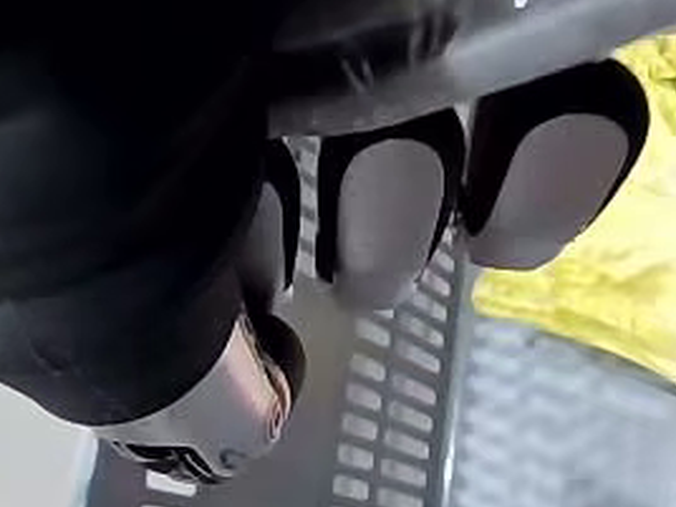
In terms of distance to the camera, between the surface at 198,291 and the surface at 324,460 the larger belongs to the surface at 324,460.
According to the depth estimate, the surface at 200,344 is 8.3cm from the camera.
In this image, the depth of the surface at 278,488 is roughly 26.9cm.
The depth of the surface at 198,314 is 7.8cm.
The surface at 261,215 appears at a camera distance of 9.4cm.
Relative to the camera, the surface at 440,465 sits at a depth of 34.5cm.
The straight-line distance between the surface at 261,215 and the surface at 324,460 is 21.6cm.
